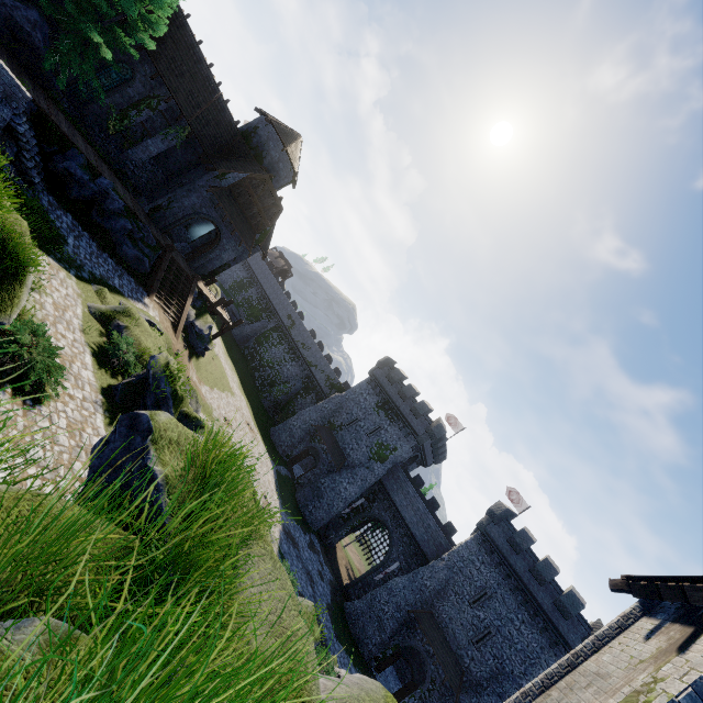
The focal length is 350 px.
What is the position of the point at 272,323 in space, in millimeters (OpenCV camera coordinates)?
(-12506, -4460, 55969)

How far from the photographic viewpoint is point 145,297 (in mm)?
21562

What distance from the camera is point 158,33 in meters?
19.0

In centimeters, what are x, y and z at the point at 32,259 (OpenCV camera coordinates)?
(-748, -215, 824)

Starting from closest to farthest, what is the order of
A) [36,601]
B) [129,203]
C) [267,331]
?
[36,601] < [129,203] < [267,331]

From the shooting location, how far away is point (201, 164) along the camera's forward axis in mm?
26828

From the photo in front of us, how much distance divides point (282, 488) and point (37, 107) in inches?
1228

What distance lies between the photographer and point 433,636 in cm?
2845

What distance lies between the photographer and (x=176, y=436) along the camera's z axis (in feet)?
13.1

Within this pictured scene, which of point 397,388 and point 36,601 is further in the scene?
point 397,388

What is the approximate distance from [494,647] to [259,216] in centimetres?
3925

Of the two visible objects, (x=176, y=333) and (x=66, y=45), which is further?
(x=176, y=333)

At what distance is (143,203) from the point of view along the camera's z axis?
2542 centimetres

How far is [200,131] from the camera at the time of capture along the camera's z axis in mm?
25156

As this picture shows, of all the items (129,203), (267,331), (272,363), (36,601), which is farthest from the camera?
(267,331)

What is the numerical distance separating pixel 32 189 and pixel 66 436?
13.9m

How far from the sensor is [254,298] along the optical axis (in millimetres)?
60062

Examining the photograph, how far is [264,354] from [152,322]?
1361 inches

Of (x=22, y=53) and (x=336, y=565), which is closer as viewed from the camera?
(x=22, y=53)

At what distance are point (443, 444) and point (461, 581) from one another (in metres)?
14.1

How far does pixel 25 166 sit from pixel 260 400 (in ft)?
112

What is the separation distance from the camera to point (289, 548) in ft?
85.4

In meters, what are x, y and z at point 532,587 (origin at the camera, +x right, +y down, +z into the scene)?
(14.80, 19.30, 28.80)
